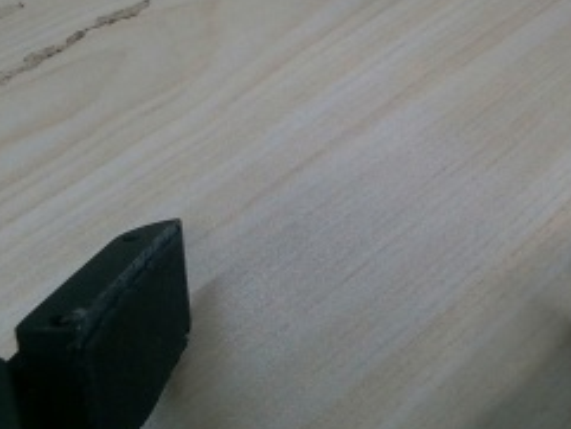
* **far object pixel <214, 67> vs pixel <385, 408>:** pixel <214, 67>
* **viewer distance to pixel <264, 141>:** 12.8 cm
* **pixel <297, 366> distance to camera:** 10.2 cm
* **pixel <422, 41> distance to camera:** 14.0 cm
